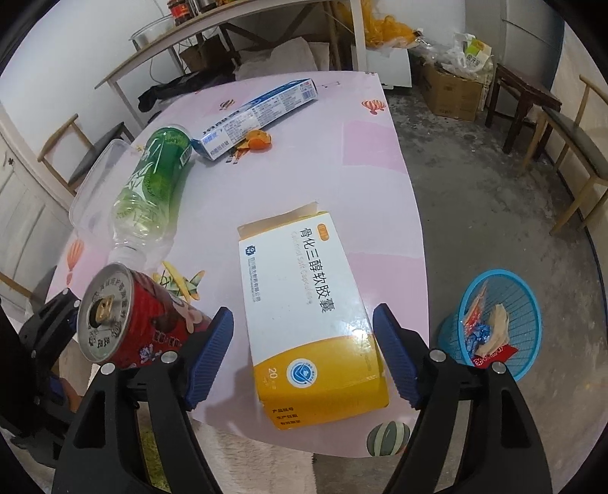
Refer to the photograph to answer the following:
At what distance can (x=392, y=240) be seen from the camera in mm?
182

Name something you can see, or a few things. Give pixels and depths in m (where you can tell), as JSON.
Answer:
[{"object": "blue mesh trash basket", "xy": [494, 322]}, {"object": "green plastic bottle", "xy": [151, 197], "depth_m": 0.197}, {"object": "orange peel", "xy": [258, 138], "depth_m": 0.267}, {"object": "blue toothpaste box", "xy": [258, 114], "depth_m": 0.280}, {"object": "clear plastic container", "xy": [95, 182]}]

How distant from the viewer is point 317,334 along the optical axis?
4.82 inches

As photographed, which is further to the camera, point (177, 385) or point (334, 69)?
point (334, 69)

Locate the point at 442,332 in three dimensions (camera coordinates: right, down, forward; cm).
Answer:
(37.5, 21.5, 51.6)

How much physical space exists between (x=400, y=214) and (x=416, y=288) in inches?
2.75

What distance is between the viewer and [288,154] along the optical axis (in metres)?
0.261

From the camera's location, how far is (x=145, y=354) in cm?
9.3

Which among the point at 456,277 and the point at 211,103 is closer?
the point at 211,103

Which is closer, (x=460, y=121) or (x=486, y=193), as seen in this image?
(x=486, y=193)

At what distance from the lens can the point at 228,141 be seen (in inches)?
10.86

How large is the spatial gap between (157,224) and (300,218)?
152 millimetres

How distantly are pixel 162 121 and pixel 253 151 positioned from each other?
16.45 inches

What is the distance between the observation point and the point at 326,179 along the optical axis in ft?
0.748

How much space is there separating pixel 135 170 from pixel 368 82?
421 mm

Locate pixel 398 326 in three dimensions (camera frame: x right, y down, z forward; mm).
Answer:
(42, 33, 93)

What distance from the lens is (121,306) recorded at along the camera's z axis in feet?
0.290

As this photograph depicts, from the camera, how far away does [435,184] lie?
794mm
